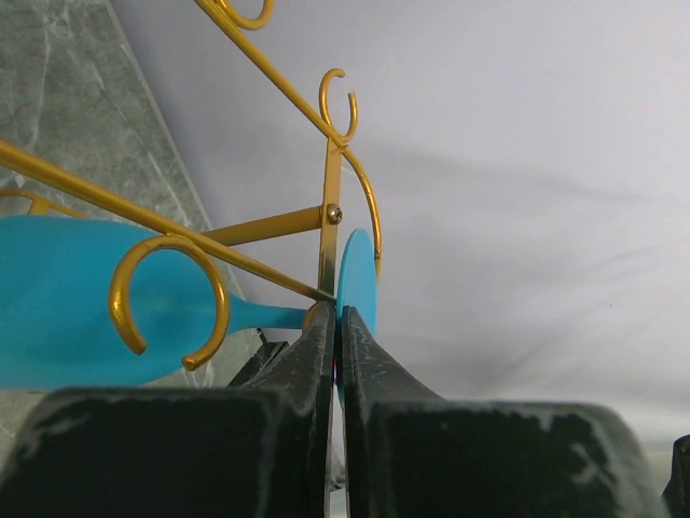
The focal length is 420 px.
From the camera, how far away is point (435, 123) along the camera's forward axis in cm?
46.1

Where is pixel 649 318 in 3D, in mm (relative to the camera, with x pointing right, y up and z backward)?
(352, -65, -480)

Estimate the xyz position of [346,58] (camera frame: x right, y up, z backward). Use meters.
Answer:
(0.003, 0.224, -0.463)

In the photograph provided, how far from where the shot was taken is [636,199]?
0.430m

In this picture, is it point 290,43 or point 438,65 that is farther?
point 290,43

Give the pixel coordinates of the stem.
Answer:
(270, 315)

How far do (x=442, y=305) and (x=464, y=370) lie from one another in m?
0.107

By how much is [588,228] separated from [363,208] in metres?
0.254

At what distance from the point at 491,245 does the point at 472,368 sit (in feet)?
0.616

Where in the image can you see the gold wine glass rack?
(270, 226)

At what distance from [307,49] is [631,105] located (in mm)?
335

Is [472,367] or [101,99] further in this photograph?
[472,367]

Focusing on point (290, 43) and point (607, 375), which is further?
point (607, 375)

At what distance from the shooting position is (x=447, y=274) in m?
0.534

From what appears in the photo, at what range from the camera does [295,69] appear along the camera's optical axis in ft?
1.602

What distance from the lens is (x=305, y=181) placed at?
54.7 cm

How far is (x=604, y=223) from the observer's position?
44.9cm

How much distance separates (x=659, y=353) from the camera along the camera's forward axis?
1.620 feet

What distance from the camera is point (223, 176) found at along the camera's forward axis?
0.589 meters
